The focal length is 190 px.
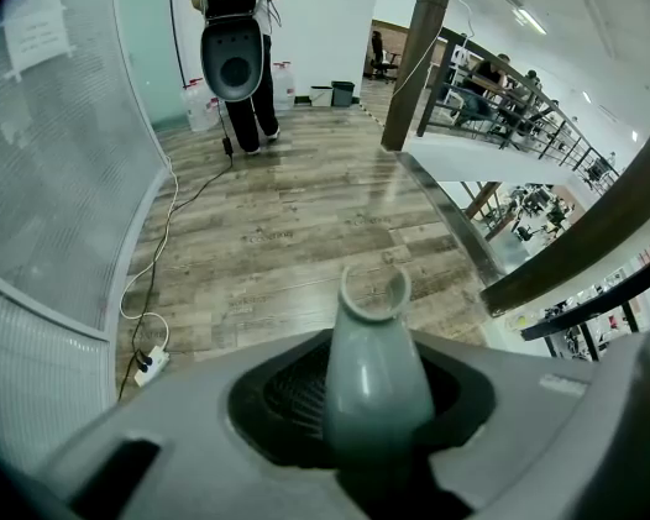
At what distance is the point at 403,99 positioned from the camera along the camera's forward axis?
1.057 m

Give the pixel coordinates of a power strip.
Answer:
(150, 358)

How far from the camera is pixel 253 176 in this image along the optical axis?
48.47 inches

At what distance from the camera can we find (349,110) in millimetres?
1960

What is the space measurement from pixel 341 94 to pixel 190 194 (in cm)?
214.3

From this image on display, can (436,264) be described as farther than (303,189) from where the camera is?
No

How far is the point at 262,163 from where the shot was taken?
1305 millimetres

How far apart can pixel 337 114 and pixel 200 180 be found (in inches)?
67.57

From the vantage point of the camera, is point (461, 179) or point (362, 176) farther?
point (461, 179)

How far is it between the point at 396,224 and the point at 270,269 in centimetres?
74.0

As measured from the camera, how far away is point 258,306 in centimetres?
80.5

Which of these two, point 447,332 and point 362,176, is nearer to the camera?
point 447,332

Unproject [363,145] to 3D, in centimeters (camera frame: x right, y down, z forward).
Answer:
(33.5, -105.0, 148.6)

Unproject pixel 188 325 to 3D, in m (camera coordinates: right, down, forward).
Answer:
(-0.618, 0.302, 0.753)

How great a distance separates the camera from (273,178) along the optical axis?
1215 millimetres

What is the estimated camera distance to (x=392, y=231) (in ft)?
3.288

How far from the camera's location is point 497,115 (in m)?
1.575

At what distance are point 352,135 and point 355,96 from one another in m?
1.133

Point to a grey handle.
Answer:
[372, 353]
